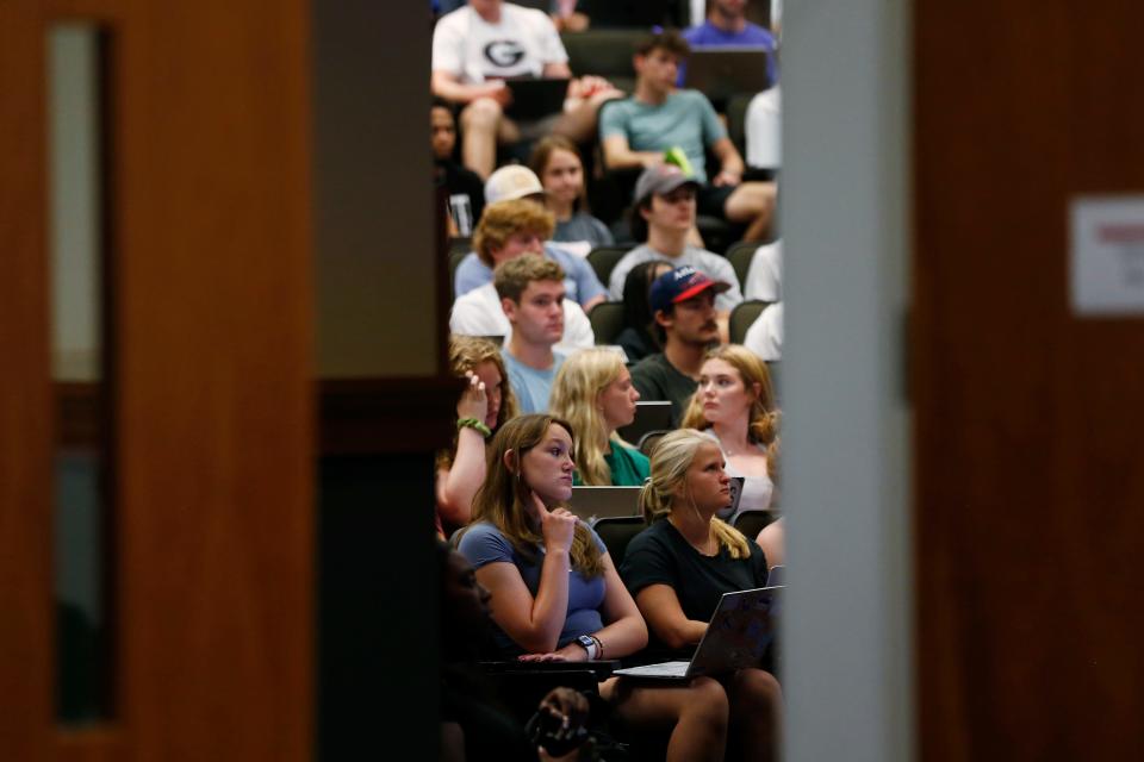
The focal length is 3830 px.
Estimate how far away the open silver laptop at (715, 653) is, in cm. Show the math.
Endpoints: (613, 672), (770, 646)
True size ~ 36.4 cm
Size in pixels = sqrt((770 - 613)**2 + (672 - 646)**2) = 159 px
Distance from the camera = focal length * true size / size in pixels = 3830 * 36.4 / 159 = 876.8 cm
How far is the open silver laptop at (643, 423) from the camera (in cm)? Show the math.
Endpoints: (618, 433), (673, 407)
True size ~ 18.3 cm
Size in pixels = sqrt((673 - 618)**2 + (433 - 407)**2) = 61 px
Distance from the camera = focal length * true size / size in pixels = 3830 * 18.3 / 61 = 1149.0 cm
